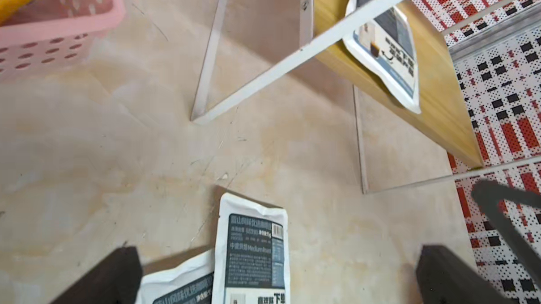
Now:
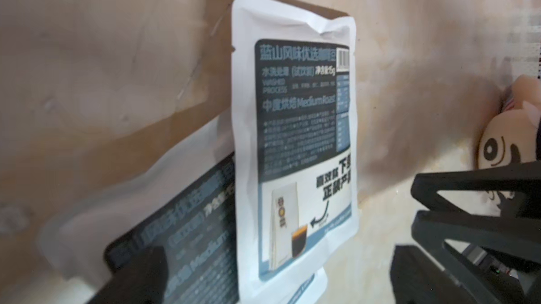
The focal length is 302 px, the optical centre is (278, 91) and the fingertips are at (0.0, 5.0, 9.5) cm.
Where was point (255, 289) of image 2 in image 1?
out of view
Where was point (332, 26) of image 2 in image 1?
[271, 212]
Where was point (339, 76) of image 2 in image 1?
[274, 239]
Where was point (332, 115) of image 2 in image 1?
[269, 261]
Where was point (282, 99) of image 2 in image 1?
[240, 243]
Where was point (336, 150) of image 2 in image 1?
[272, 285]
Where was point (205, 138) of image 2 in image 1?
[201, 259]
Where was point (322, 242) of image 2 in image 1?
out of view
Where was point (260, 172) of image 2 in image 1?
[226, 281]
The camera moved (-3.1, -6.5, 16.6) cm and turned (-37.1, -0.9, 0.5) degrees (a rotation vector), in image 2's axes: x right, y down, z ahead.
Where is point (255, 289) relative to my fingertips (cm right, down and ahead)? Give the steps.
Match in image 1: out of view, so can't triangulate
Estimated depth ≈ 12.7 cm
Right of the camera ≈ -0.9 cm
Down from the camera ≈ 7.8 cm
From the fingertips = (right, down, depth) - fingertips = (-0.9, 7.8, 12.7) - (0.0, 5.0, 9.5) = (-0.9, 2.8, 3.2) cm
Between the fingers? no
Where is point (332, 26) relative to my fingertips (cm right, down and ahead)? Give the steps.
Match in image 1: (271, 212)
Lens distortion: small
Corrected for the turn = (271, 212) rotated by (37.1, 0.9, -0.5) degrees = (276, 9)
Disparity in x = 276 - 332 = -56 px
Pixels from centre = 276 - 278 = -2 px
Depth = (focal length · move right - pixels from centre · move ahead) / disparity = (302 · (-3.1) - (-2) · 16.6) / (-56) = (-936.2 - (-33.2)) / (-56) = -903 / (-56) = 16.1 cm
Right of the camera ≈ 2.9 cm
Down from the camera ≈ -3.2 cm
From the fingertips = (right, down, depth) - fingertips = (2.9, -3.2, 16.1) - (0.0, 5.0, 9.5) = (2.9, -8.2, 6.6) cm
Between the fingers? no
